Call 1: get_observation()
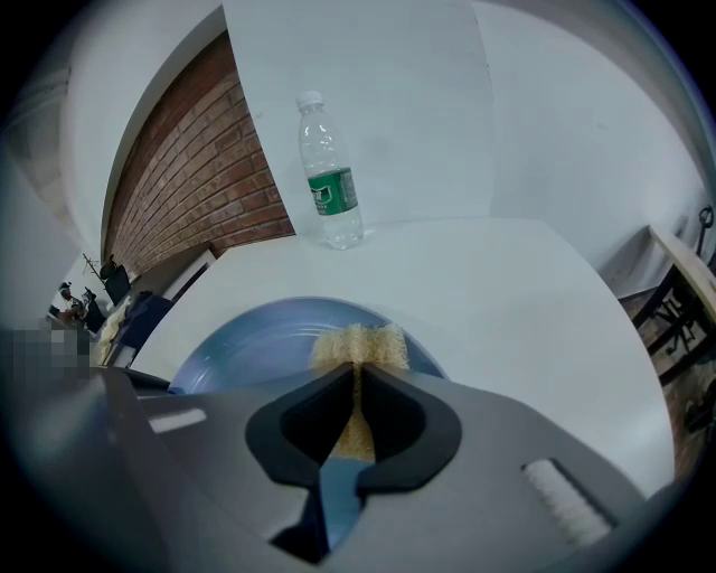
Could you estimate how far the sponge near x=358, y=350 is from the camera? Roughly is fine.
0.11 m

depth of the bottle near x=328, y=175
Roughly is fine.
0.20 m

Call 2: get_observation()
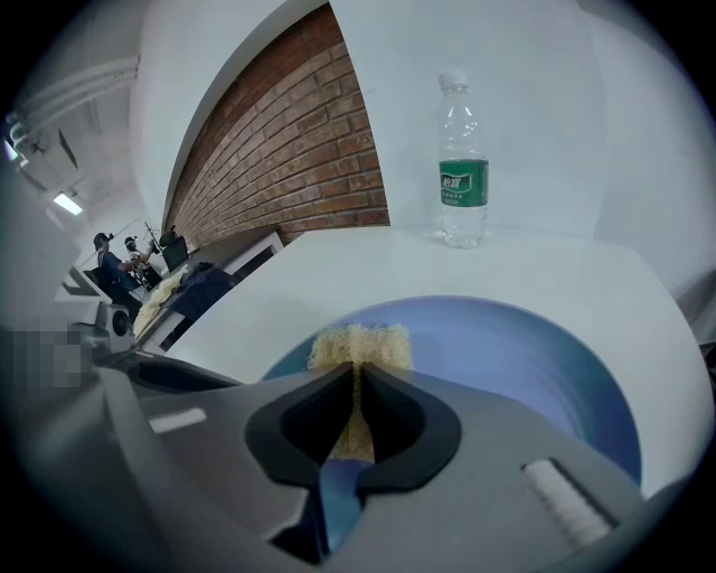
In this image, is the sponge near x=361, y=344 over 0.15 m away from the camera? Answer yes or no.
no

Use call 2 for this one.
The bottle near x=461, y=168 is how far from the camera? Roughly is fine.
0.16 m

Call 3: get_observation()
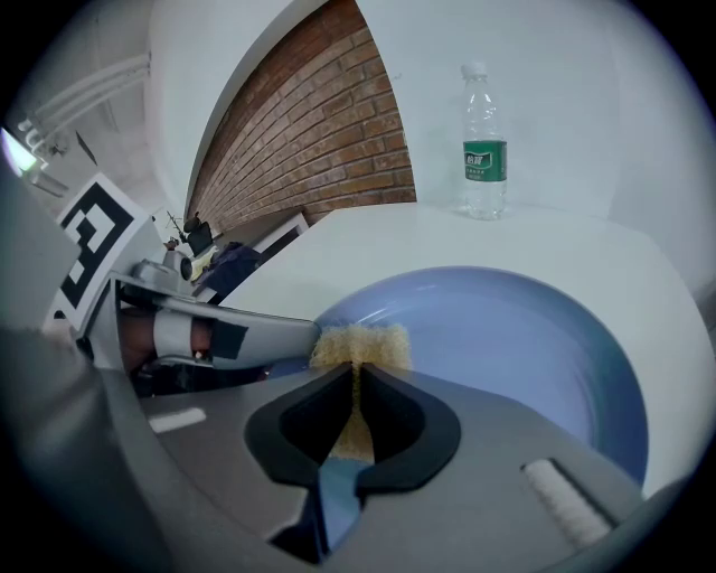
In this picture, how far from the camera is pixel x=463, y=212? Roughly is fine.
0.26 m

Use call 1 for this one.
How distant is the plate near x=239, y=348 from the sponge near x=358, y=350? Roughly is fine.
0.13 m

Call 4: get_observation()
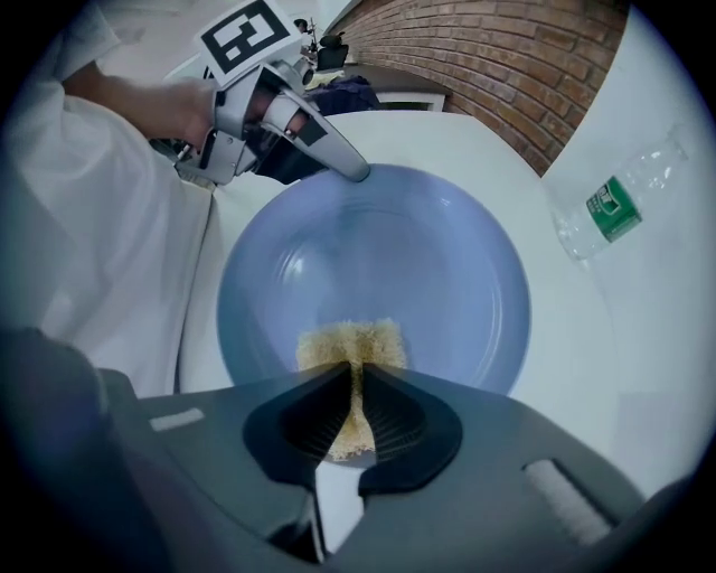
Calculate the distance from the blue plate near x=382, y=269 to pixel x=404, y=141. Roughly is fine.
0.25 m

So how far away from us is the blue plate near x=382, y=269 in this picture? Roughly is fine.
0.15 m

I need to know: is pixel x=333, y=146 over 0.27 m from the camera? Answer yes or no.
no

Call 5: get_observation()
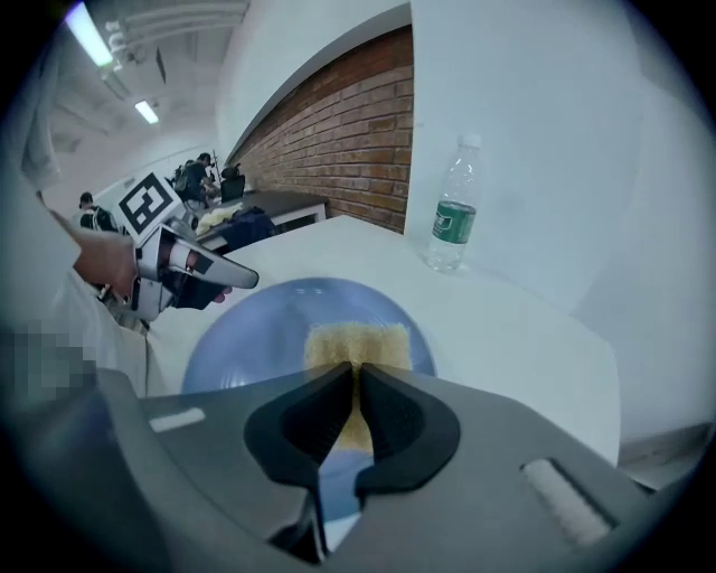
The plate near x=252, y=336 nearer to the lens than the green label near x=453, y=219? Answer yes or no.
yes

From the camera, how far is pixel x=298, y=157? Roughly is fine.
0.95 m

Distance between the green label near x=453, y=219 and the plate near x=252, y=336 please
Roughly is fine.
0.33 m

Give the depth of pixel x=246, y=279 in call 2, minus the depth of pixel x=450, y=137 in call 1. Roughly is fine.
0.13 m

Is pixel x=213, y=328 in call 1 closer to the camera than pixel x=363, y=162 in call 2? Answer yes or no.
yes

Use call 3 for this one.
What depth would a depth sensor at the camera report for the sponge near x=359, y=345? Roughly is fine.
0.12 m

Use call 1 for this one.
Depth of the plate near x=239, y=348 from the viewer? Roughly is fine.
0.15 m

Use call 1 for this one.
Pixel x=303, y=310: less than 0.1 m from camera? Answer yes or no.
no

